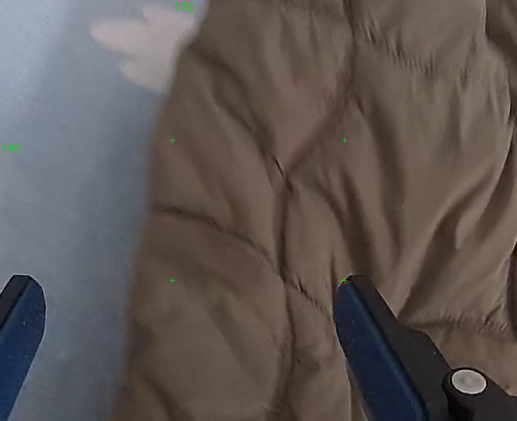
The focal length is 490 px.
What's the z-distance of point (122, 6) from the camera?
259 millimetres.

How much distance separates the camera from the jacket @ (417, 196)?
154 millimetres.

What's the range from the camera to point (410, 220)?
153 millimetres.

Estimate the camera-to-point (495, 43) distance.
192 millimetres.

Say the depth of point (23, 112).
211 millimetres.

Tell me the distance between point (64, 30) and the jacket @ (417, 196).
202 millimetres.

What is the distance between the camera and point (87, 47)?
239 millimetres.

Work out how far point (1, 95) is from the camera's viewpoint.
210 millimetres.

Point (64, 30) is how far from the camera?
238 millimetres.

